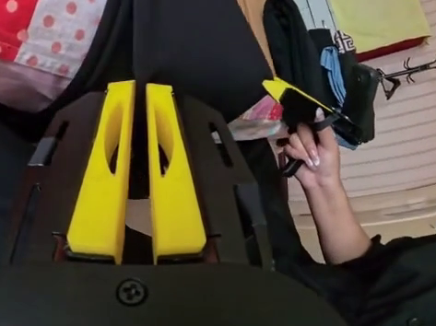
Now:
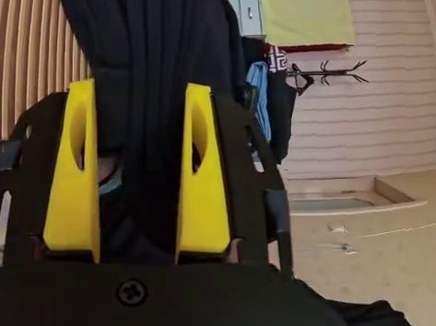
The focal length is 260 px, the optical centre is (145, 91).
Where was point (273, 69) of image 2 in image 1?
[342, 51]
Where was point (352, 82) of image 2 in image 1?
out of view
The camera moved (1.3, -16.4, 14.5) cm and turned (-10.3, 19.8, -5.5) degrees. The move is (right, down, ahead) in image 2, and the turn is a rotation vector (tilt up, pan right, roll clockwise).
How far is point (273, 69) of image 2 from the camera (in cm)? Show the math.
Match in image 1: (342, 51)
Lens distortion: too large to triangulate
Depth by eye ≈ 73.7 cm
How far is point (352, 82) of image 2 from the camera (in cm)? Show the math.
Match in image 1: out of view, so can't triangulate
Depth by eye ≈ 215.1 cm
